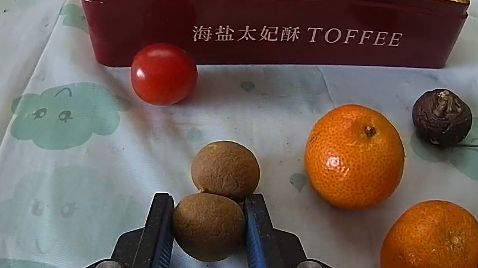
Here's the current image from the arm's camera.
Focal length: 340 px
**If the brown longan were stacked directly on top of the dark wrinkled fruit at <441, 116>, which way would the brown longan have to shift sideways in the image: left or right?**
right

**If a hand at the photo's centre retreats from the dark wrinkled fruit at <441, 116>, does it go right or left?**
left

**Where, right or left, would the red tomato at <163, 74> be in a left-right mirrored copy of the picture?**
right

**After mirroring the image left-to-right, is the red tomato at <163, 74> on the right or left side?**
right

